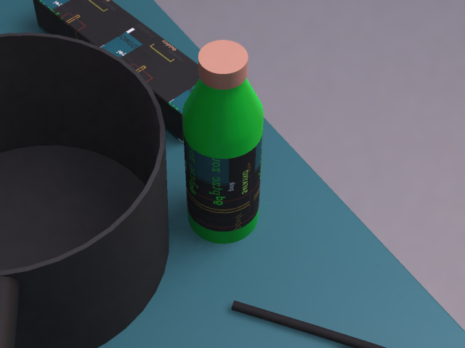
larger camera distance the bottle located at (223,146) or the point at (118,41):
the point at (118,41)
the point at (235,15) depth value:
85.9 in
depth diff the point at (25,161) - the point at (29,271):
7.7 in
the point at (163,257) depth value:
23.5 in
